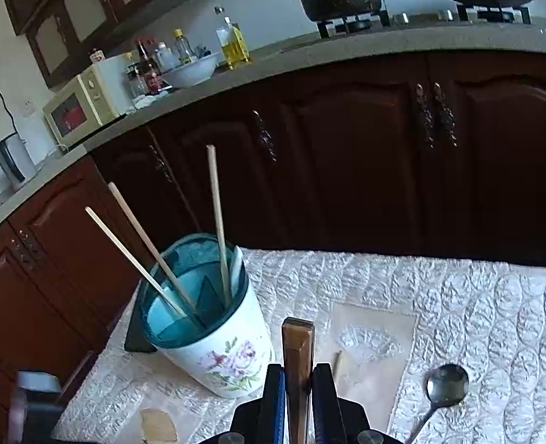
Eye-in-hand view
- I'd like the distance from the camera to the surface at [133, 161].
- 1.100 meters.
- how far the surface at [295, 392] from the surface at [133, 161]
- ~1.147 meters
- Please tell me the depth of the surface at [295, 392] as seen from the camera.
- I'd say 0.107 meters.
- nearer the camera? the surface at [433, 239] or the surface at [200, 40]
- The surface at [433, 239] is in front.
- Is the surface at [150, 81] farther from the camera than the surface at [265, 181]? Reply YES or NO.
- YES
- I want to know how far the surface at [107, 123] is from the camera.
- 1.317 meters from the camera.
